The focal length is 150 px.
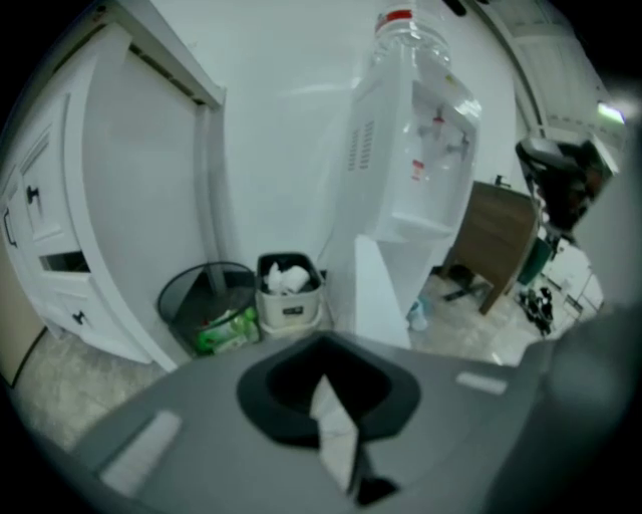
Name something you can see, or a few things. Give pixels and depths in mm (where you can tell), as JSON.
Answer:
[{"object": "dispenser", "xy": [417, 152], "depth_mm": 257}, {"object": "door", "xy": [380, 295]}]

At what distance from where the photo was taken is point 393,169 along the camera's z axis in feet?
0.813

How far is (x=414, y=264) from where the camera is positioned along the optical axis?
466mm

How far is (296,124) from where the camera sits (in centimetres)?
41.5

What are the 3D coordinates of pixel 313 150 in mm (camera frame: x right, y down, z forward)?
(-32, -378, 468)

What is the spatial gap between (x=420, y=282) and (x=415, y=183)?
0.344 metres

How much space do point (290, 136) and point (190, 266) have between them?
21.20 inches

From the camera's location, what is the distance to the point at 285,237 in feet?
1.932

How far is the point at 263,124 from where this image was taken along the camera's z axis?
0.389 m

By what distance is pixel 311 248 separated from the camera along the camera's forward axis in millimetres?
641

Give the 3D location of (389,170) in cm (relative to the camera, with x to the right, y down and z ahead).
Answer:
(12.5, -16.2, 24.6)

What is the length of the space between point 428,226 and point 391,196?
11.3 centimetres

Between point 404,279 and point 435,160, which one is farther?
point 404,279

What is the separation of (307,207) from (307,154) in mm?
194

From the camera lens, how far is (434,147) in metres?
0.258

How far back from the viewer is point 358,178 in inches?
14.11

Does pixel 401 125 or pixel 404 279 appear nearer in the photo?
pixel 401 125

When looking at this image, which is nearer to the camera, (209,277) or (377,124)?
(377,124)
